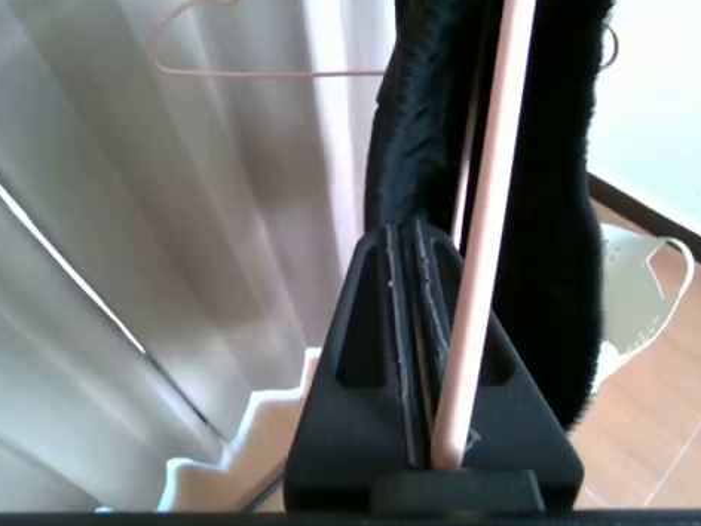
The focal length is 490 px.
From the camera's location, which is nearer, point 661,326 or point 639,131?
point 661,326

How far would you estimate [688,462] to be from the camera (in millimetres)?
1145

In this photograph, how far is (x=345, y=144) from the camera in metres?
0.936

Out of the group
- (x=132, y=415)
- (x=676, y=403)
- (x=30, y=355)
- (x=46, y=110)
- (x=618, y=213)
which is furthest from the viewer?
(x=618, y=213)

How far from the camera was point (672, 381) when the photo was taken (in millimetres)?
1278

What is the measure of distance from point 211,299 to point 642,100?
1314mm

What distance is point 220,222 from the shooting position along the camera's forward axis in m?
0.828

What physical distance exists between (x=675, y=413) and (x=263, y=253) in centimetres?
112.2

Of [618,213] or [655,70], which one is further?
[618,213]

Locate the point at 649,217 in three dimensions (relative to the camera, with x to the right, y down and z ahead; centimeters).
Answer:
(98.3, -14.9, 155.4)

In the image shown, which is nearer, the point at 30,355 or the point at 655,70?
the point at 30,355

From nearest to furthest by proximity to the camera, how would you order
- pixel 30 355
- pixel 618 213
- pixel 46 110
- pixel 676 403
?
pixel 46 110 → pixel 30 355 → pixel 676 403 → pixel 618 213

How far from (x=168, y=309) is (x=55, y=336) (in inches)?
7.16

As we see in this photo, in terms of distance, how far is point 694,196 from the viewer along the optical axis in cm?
140.4

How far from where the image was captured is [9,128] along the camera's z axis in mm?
548

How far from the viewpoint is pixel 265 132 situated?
2.647 feet

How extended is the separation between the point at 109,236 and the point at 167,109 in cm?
21.1

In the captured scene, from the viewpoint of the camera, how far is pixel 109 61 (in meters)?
0.578

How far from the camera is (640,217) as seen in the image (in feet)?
5.181

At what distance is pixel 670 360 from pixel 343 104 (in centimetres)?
114.7

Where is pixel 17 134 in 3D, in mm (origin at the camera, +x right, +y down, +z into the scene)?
(-377, -145, 558)

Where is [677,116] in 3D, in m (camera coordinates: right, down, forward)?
(0.920, -0.411, 1.322)

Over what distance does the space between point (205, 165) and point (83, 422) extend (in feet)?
1.808
